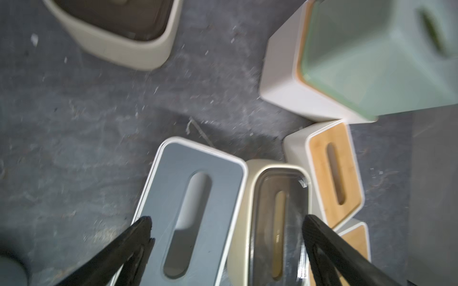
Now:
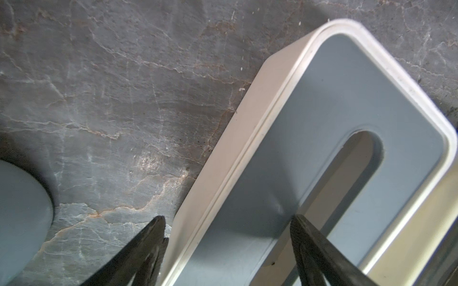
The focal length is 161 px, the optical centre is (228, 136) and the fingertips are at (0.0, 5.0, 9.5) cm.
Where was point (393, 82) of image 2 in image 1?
[202, 151]
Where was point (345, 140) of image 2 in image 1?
[190, 179]
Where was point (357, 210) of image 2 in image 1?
[211, 208]
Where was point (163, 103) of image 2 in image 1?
[103, 184]
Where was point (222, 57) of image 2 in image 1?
[135, 150]
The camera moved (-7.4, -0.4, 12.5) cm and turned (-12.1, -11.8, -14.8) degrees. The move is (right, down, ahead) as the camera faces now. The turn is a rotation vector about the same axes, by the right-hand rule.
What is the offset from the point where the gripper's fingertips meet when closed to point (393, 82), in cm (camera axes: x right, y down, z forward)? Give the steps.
Match in image 1: (202, 151)
Lens distortion: small
With the camera's turn undone = (202, 151) rotated by (12.1, 11.8, 14.8) degrees = (237, 114)
Parallax in x = 237 - 393 = -156 px
Pixels from centre = 237 - 228 = 9 px
Depth = (focal length * move right - pixels from centre * move ahead) / parallax = (161 * (-7.4) - 9 * 12.5) / (-156) = (-1191.4 - 112.5) / (-156) = -1303.9 / (-156) = 8.4 cm
Right of the camera = (x - centre x) * depth / focal length = (393 - 228) * 8.4 / 161 = 8.6 cm
Down from the camera = (y - centre y) * depth / focal length = (82 - 136) * 8.4 / 161 = -2.8 cm
From the fingertips = (right, down, depth) - fingertips = (8.6, -2.8, 8.4) - (0.0, 5.0, 9.5) = (8.6, -7.8, -1.1) cm
Is that point where the fingertips would close? no
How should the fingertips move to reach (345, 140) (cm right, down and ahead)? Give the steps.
Match in image 1: (190, 179)
Lens distortion: small
With the camera's turn undone = (190, 179) rotated by (12.1, 11.8, 14.8) degrees = (219, 137)
Parallax in x = 219 - 345 = -126 px
Pixels from centre = 219 - 228 = -9 px
Depth = (focal length * move right - pixels from centre * move ahead) / parallax = (161 * (-7.4) - (-9) * 12.5) / (-126) = (-1191.4 - (-112.5)) / (-126) = -1078.9 / (-126) = 8.6 cm
Right of the camera = (x - centre x) * depth / focal length = (345 - 228) * 8.6 / 161 = 6.2 cm
Down from the camera = (y - centre y) * depth / focal length = (140 - 136) * 8.6 / 161 = 0.2 cm
From the fingertips = (right, down, depth) - fingertips = (6.2, 0.2, 8.6) - (0.0, 5.0, 9.5) = (6.2, -4.8, -0.9) cm
Is that point where the fingertips would close? no
